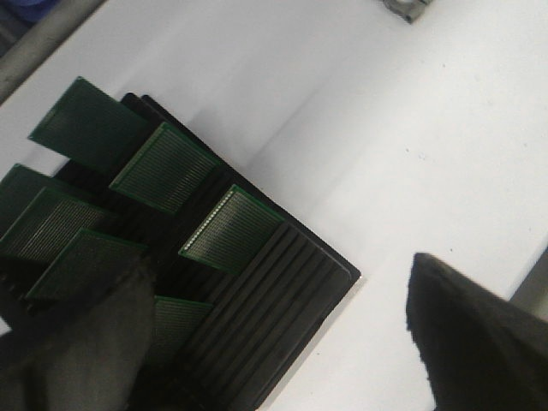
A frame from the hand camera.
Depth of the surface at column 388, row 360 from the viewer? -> 0.351 m
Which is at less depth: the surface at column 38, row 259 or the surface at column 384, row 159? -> The surface at column 38, row 259
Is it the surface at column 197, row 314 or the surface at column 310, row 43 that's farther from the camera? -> The surface at column 310, row 43
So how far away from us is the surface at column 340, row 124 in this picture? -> 0.395 m
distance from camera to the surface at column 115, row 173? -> 0.372 m
